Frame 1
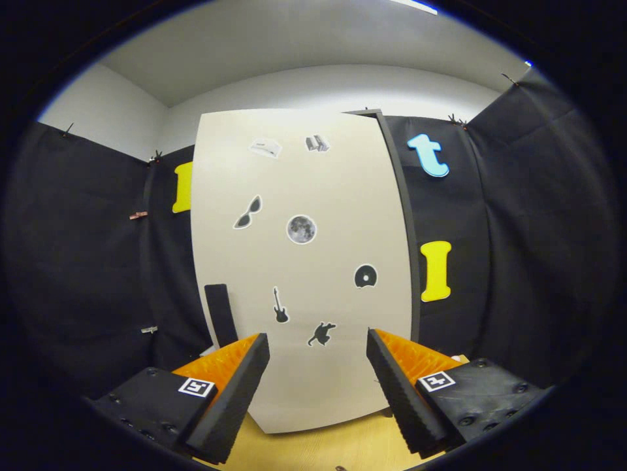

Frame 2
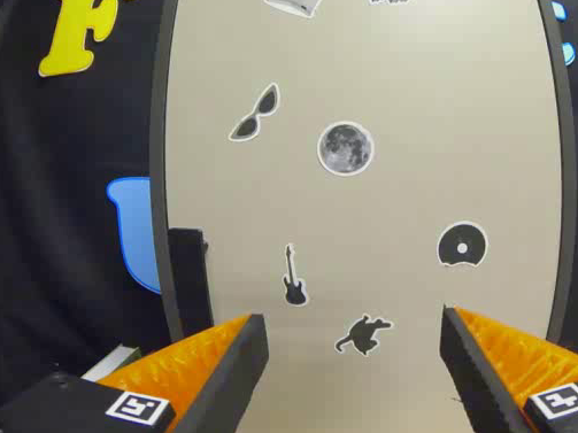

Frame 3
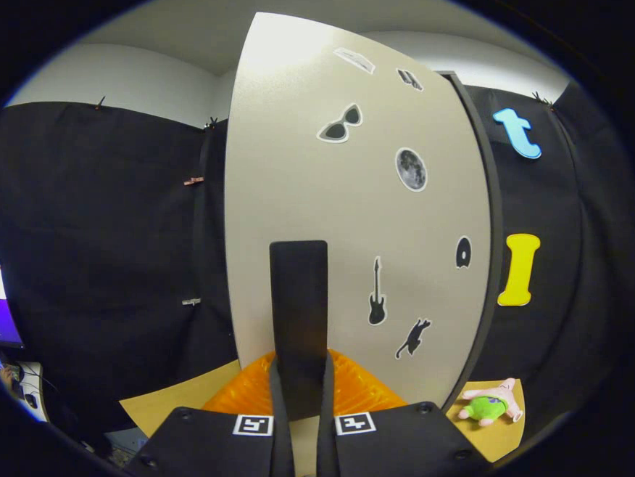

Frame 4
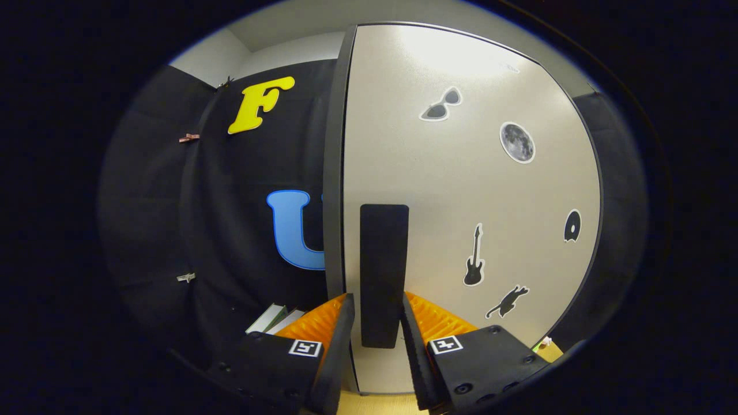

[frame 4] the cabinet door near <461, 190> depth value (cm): 13.9
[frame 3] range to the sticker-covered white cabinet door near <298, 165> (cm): 13.1
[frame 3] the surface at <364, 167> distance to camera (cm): 13.8
